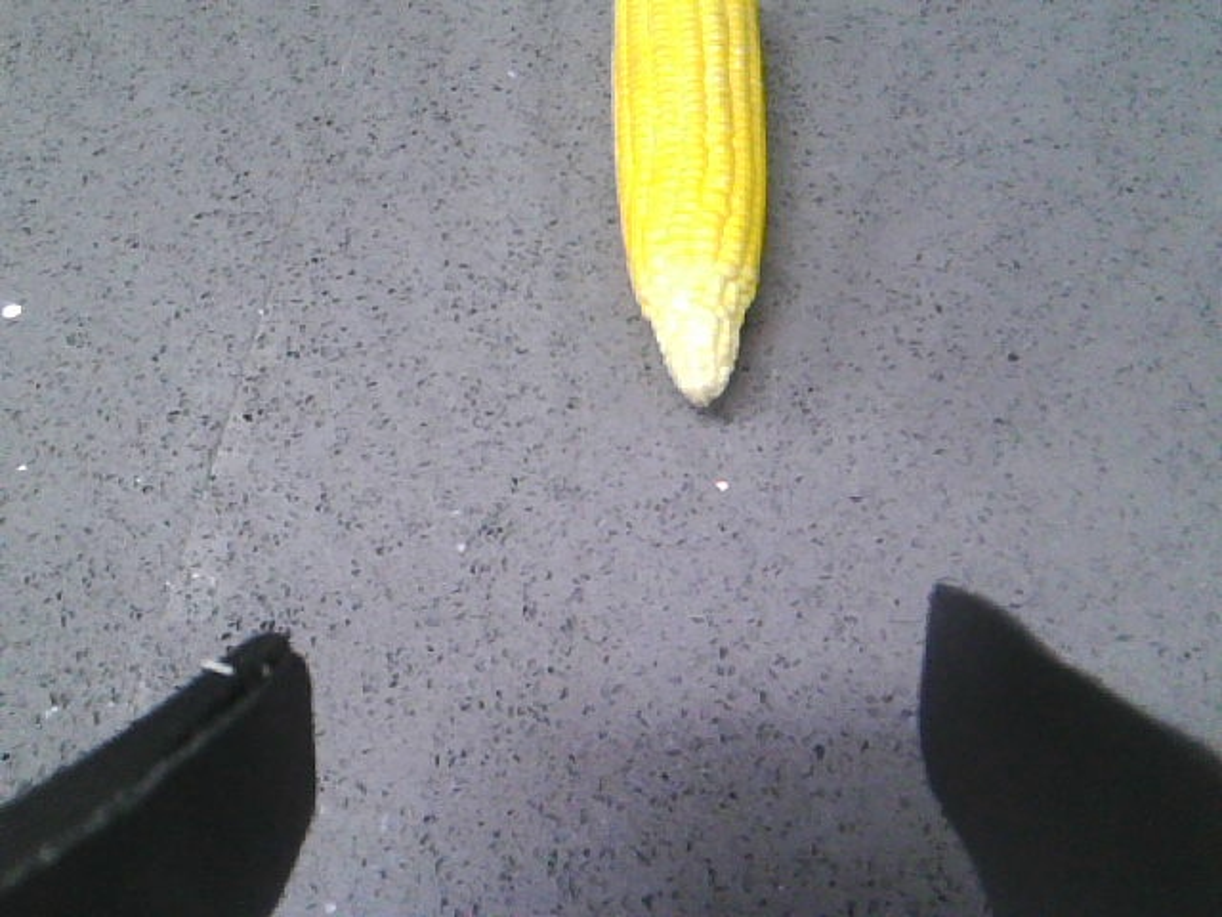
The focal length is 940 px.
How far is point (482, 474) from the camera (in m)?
0.274
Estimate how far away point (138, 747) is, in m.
0.086
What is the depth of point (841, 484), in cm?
27.3
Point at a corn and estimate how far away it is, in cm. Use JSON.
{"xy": [692, 155], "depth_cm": 27.8}
